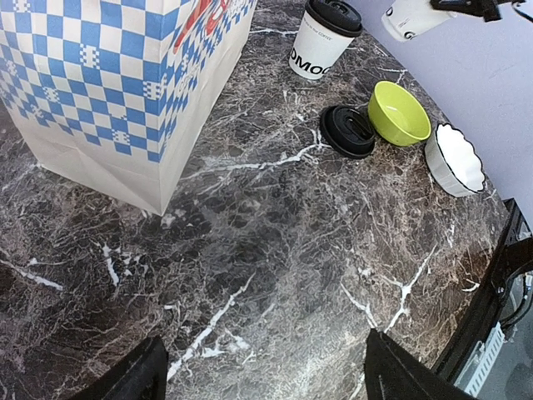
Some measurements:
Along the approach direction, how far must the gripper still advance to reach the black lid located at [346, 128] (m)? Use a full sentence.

Counting only the direction the gripper points, the black lid located at [346, 128] is ahead of the jaw tips by 0.312 m.

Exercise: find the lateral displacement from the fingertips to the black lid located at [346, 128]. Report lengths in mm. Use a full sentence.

With respect to the gripper tips, the lateral displacement of the black lid located at [346, 128] is 113 mm right.

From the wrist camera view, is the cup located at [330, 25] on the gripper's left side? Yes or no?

No.

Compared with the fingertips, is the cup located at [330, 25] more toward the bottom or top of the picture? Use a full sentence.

The cup located at [330, 25] is closer to the top edge than the fingertips.

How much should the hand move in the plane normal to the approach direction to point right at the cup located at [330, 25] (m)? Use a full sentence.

The alignment correction needed for the cup located at [330, 25] in the gripper's frame is 0.087 m right and 0.167 m up.

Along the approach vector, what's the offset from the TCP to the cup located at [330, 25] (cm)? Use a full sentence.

Ignoring sideways offset, the cup located at [330, 25] is ahead of the fingertips along the gripper's axis by 31.7 cm.

